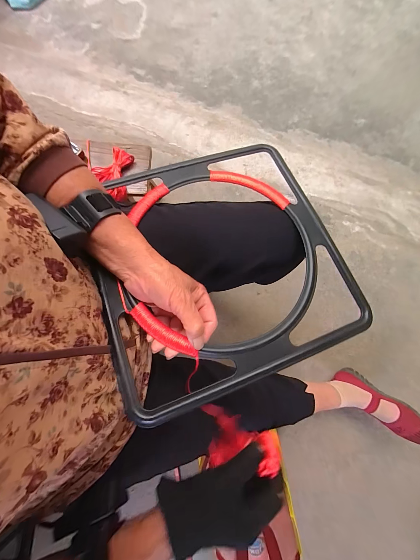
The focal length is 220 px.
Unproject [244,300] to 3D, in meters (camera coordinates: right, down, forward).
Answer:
(0.121, 0.073, 0.785)

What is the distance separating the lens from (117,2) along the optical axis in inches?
45.48

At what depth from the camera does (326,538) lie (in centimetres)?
67.1

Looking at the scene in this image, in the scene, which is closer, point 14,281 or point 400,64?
point 14,281

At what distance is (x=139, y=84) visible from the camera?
1.042m

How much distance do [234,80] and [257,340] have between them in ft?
4.063

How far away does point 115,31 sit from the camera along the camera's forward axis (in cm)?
113.3

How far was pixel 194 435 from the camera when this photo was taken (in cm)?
34.1

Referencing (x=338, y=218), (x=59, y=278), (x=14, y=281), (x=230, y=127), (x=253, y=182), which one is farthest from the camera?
(x=230, y=127)

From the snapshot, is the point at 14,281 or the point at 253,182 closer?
the point at 14,281

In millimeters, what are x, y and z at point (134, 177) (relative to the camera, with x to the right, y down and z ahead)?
(-114, -155, 339)

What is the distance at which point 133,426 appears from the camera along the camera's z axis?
30.5cm

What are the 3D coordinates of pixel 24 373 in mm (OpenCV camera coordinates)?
(-131, 66, 158)

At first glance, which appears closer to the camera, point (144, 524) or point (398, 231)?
point (144, 524)

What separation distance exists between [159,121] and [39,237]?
1034 mm

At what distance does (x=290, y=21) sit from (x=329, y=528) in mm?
2002

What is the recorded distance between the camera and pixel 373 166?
0.936 metres

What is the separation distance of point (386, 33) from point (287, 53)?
0.466 metres

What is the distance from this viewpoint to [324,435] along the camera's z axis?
727 millimetres

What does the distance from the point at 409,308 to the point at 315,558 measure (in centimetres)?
85.6

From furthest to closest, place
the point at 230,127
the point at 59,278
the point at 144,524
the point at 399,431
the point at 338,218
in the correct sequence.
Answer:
the point at 230,127 > the point at 338,218 > the point at 399,431 > the point at 144,524 > the point at 59,278

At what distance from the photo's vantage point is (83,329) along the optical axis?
0.687 ft

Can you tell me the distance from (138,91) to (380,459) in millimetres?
1732
